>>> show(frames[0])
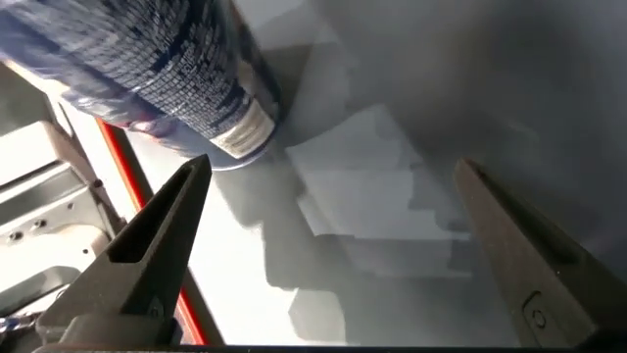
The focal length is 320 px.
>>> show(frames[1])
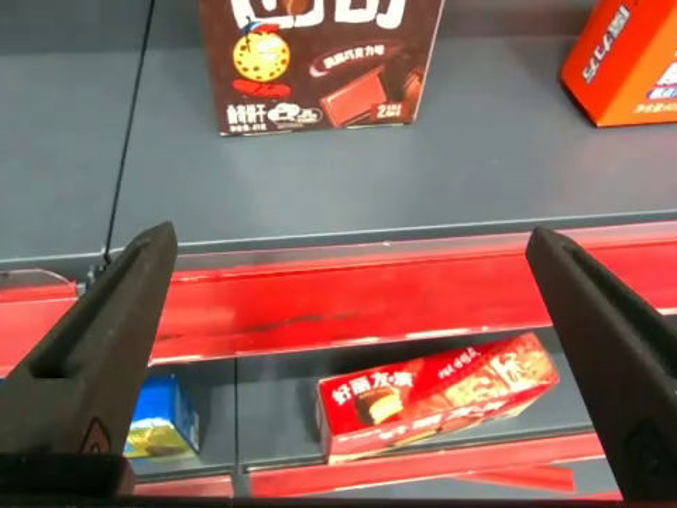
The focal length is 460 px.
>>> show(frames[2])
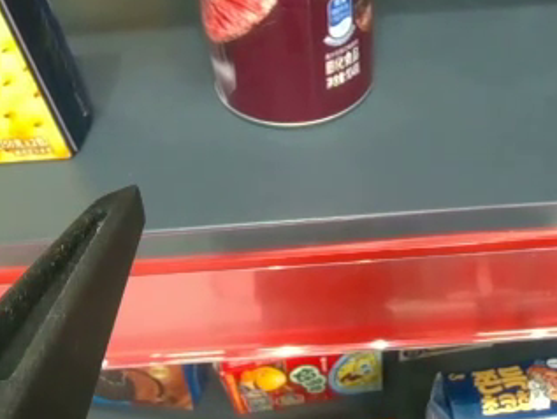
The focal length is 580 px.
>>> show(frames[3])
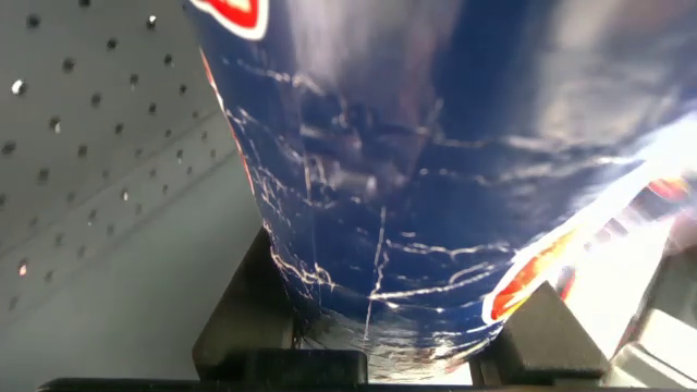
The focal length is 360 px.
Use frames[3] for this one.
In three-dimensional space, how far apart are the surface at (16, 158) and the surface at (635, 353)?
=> around 561 millimeters
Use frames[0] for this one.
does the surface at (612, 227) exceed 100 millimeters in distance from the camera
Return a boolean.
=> true
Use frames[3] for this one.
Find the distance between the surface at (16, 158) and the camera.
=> around 191 millimeters
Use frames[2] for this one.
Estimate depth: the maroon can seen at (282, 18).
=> around 203 millimeters
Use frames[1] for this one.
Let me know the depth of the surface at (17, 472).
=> around 57 millimeters
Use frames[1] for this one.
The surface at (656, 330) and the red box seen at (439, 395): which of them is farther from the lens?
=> the red box seen at (439, 395)
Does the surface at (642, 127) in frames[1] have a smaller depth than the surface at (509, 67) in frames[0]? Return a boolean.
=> false
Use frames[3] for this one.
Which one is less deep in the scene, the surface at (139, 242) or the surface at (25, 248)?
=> the surface at (25, 248)
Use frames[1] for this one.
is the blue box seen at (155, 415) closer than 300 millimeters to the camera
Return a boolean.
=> false
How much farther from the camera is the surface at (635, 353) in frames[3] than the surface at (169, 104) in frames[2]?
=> 132 millimeters
